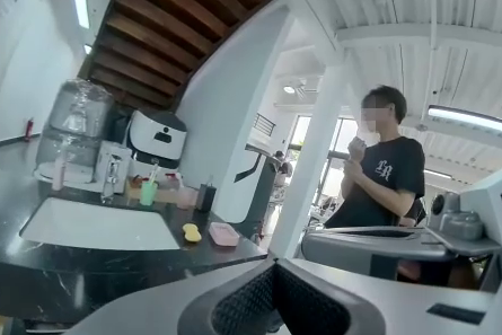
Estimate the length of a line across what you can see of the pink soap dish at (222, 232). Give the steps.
Physical span: about 10.9 cm
Edges: (209, 233), (238, 236)
Span in the image = sqrt((238 - 209)^2 + (236 - 233)^2) = 29 px
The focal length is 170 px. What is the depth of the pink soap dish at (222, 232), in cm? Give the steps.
Distance = focal length * physical span / span in the image = 170 * 10.9 / 29 = 63.9 cm
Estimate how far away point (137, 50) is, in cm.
138.9
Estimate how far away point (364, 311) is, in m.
0.051
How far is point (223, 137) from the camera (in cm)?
134.2
